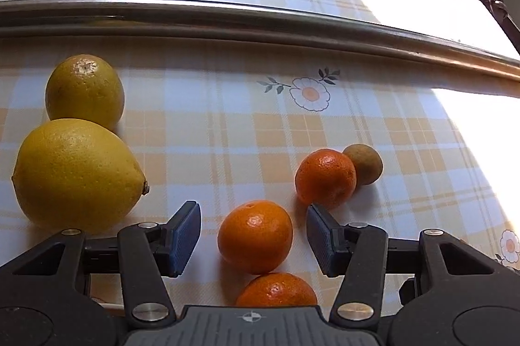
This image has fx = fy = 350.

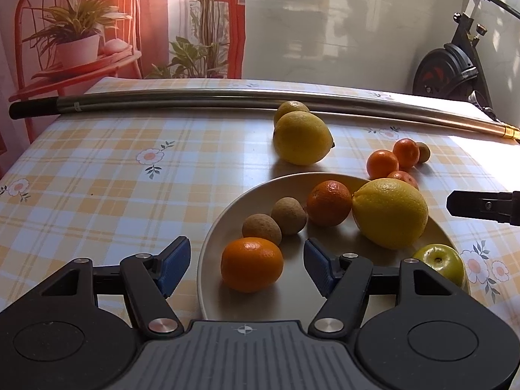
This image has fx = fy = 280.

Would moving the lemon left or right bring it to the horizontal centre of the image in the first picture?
right
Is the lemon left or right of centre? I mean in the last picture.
right
